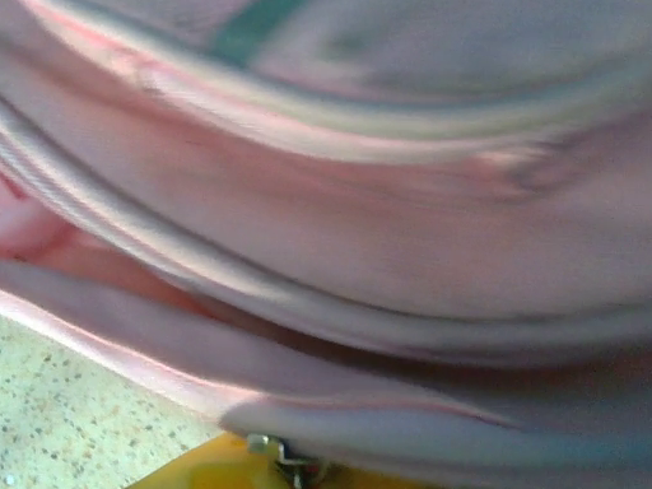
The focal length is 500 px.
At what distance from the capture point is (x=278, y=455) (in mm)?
73

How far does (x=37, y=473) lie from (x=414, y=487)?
0.177 m

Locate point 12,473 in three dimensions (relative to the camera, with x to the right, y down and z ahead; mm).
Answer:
(-122, 89, 183)

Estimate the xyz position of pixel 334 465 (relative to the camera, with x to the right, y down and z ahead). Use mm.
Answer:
(1, 32, 70)

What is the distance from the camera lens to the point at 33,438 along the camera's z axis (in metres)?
0.186

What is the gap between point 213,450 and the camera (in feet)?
0.244

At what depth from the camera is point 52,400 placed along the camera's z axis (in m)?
0.189

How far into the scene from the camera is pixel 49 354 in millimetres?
196

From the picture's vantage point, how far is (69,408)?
18.7 centimetres

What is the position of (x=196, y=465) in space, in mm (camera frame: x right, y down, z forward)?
(-19, 32, 70)

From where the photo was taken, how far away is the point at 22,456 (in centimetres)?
18.5

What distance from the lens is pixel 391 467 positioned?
0.071 m

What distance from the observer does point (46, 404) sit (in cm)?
18.9
